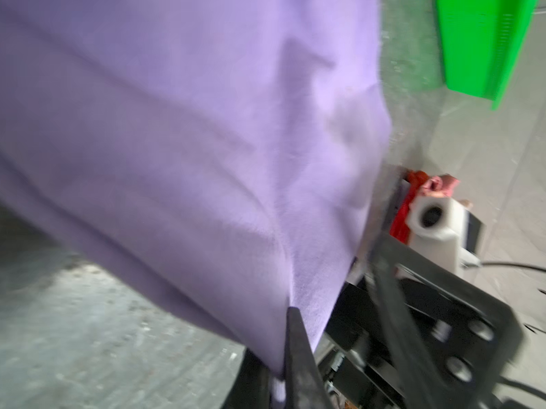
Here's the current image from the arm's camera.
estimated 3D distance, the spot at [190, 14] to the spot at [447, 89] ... 64.6 centimeters.
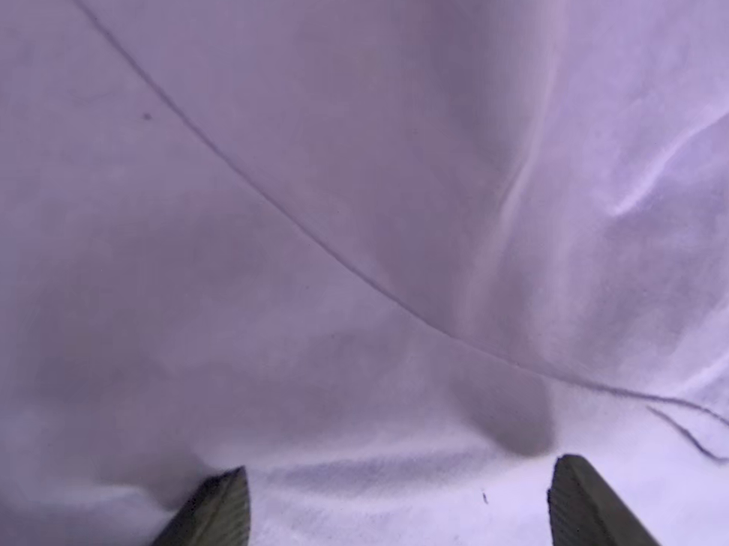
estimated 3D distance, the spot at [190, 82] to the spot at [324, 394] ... 5.9 centimeters.
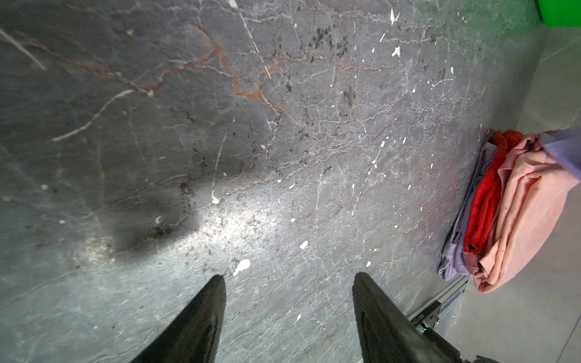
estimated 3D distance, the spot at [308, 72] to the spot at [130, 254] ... 13.5 centimeters.
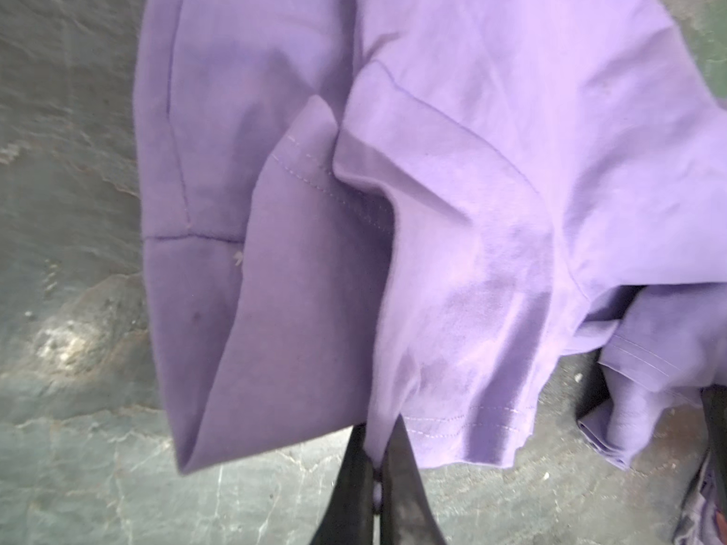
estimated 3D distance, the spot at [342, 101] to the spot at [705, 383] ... 27.3 centimeters.
